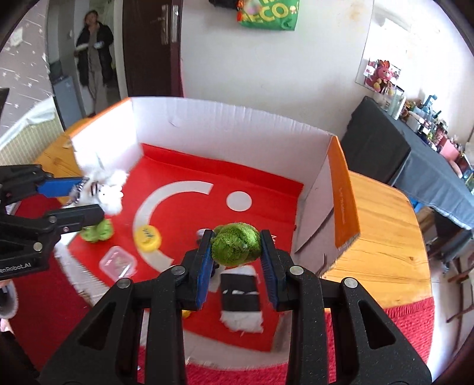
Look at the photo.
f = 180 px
1. If the photo were flipped upside down, which of the black-and-white plush roll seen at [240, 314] or the green yarn ball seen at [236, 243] would end up nearer the bottom edge?
the green yarn ball
2. Scrolling through this picture from its upper end, which of the black-and-white plush roll or the green yarn ball do you come across first?
the green yarn ball
